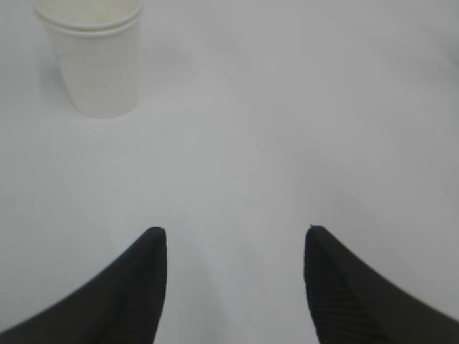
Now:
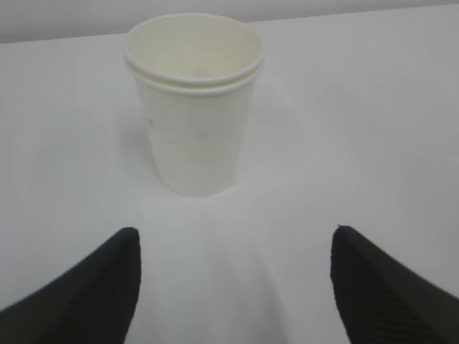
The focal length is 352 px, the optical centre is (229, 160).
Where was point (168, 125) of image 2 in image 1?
[74, 61]
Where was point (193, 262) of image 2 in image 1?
[101, 163]
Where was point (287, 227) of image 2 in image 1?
[174, 140]
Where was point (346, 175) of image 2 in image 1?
[225, 105]
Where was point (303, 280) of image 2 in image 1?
[179, 173]
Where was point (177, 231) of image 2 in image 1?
[90, 143]
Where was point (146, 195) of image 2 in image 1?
[67, 118]
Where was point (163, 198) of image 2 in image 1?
[80, 121]
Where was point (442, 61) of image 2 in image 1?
[325, 17]
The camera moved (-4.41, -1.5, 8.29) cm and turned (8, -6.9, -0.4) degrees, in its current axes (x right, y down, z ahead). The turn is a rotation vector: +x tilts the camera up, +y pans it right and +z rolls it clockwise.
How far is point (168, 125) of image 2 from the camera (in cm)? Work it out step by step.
Match in image 1: (74, 61)
Lens distortion: small
Without the rotation = (74, 61) rotated by (-8, 6.9, 0.4) degrees = (126, 115)
Shift in x = 126 - 168 = -42 px
Pixels from centre = 126 - 229 = -103 px
Depth = (focal length · move right - pixels from centre · move ahead) / shift = (352 · (-4.41) - (-103) · 8.29) / (-42) = (-1552.32 - (-853.87)) / (-42) = -698.45 / (-42) = 16.6 cm
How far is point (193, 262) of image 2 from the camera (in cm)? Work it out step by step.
Match in image 1: (101, 163)
Lens distortion: small
Without the rotation = (101, 163) rotated by (-8, 6.9, 0.4) degrees = (146, 211)
Shift in y = 211 - 262 = -51 px
Pixels from centre = 211 - 160 = 51 px
Depth = (focal length · move down - pixels from centre · move ahead) / shift = (352 · (-1.5) - 51 · 8.29) / (-51) = (-528 - 422.79) / (-51) = -950.79 / (-51) = 18.6 cm
